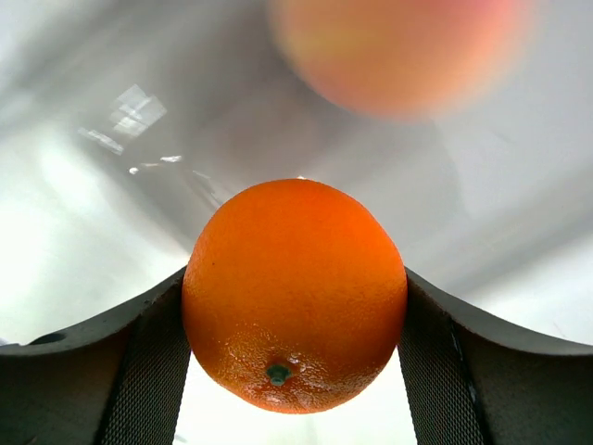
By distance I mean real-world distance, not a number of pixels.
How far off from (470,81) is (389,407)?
0.999 ft

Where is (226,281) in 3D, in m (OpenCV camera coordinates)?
(-0.021, 0.016, 0.106)

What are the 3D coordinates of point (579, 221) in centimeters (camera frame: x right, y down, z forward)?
(19.7, -0.3, 25.2)

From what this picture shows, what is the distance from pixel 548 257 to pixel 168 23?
0.289m

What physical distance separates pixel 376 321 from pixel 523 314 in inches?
10.41

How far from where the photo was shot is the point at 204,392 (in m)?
0.291

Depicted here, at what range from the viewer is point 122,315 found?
3.57 inches

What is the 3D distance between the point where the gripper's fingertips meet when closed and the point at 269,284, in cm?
4.6

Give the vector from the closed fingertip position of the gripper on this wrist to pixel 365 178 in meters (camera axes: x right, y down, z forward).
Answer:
(0.039, -0.044, 0.053)

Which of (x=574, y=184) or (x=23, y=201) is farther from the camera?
(x=574, y=184)

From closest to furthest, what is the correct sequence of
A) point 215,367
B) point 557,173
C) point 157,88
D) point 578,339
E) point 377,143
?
point 215,367, point 157,88, point 377,143, point 557,173, point 578,339

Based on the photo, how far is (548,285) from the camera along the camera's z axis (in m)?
0.289

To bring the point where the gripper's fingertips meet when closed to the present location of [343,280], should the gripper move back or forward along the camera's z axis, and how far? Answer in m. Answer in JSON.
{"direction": "back", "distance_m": 0.043}

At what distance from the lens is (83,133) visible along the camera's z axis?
16.4 centimetres

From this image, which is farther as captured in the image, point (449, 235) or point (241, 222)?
point (449, 235)

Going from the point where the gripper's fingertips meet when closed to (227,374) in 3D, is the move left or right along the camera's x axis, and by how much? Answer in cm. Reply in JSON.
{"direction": "left", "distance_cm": 2.0}

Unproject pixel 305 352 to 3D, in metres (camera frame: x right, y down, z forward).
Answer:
(0.002, 0.036, 0.103)

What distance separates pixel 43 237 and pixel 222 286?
141 mm

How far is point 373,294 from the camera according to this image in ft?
0.358

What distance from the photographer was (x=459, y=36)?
170 millimetres

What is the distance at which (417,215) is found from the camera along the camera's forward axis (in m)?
0.223

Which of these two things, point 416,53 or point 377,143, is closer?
point 416,53

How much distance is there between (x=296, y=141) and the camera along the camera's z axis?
0.184 meters

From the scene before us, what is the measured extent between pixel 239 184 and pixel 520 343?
5.96 inches

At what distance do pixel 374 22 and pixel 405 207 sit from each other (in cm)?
10.4

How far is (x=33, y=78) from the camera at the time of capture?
0.488 ft

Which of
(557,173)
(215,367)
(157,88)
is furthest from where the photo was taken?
(557,173)
